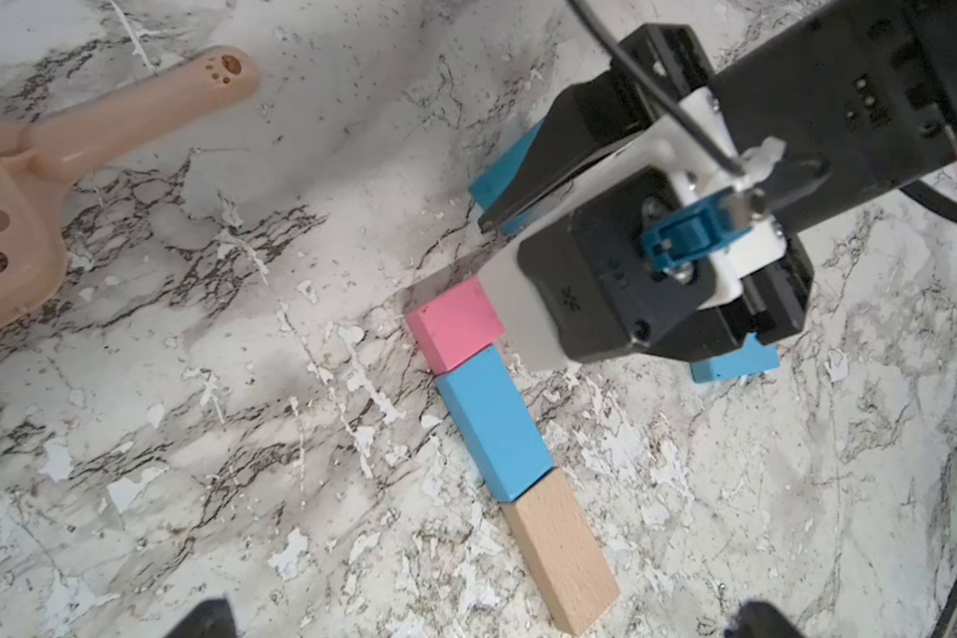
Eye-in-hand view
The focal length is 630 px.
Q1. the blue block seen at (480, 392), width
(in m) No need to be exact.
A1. 0.03 m

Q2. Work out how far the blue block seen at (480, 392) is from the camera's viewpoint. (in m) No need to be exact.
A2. 0.27 m

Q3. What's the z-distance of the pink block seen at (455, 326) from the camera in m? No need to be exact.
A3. 0.27 m

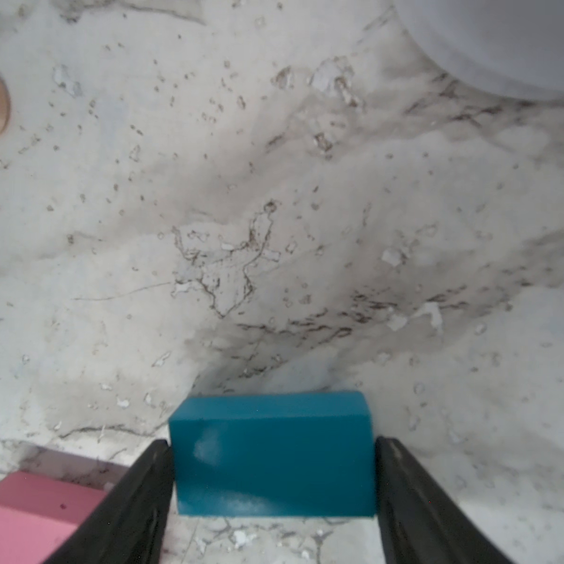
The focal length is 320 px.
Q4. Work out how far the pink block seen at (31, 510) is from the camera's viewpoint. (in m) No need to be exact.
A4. 0.10 m

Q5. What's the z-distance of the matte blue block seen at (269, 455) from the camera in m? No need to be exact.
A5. 0.09 m

